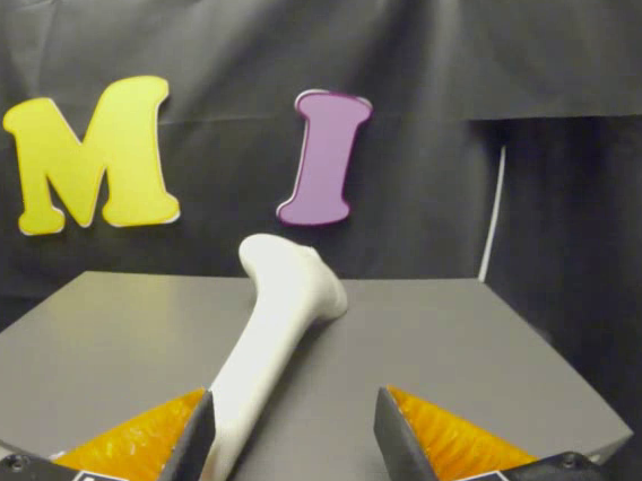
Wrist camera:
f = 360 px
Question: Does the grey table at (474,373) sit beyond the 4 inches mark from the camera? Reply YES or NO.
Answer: YES

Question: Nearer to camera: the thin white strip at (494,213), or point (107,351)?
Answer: point (107,351)

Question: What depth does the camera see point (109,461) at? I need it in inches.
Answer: 2.9

